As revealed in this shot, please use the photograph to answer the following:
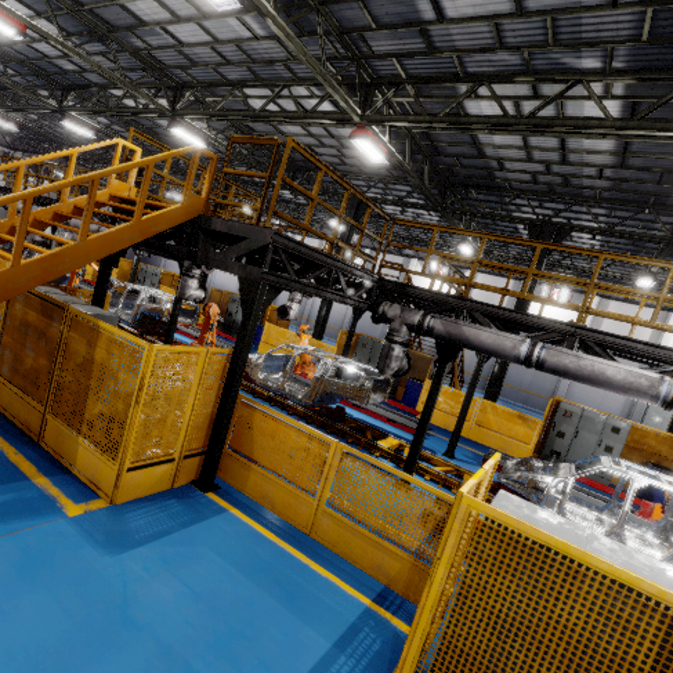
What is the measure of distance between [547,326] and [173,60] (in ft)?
43.5

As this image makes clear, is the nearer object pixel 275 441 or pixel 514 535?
pixel 514 535

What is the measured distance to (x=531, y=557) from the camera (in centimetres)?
356

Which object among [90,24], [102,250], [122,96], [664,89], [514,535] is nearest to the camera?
[514,535]

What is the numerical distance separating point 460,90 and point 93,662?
1275 cm

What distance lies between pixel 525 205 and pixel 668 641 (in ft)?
59.3

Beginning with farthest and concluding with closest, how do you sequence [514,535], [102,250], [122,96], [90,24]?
[122,96] → [90,24] → [102,250] → [514,535]

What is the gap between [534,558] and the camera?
355 centimetres

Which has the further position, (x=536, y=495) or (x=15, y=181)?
(x=536, y=495)

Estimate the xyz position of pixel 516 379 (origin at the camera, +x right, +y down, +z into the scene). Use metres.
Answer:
(11.86, 2.90, 30.98)

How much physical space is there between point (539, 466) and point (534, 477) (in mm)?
1374

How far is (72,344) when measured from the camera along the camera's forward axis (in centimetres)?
631

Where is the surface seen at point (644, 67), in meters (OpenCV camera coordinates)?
(5.69, -5.03, 8.93)

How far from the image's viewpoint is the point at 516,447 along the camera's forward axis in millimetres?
15571

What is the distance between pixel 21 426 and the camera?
22.4 ft

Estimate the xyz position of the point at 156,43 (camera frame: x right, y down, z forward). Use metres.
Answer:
(-5.33, -8.60, 12.63)

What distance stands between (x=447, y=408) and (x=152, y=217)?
1302 cm

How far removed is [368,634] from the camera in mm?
4928

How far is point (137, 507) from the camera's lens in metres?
5.77

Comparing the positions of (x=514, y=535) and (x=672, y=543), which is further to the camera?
(x=672, y=543)

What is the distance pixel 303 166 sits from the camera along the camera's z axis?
21.6 meters

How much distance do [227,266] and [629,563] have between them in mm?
5879

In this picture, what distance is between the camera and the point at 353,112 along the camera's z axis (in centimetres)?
1119
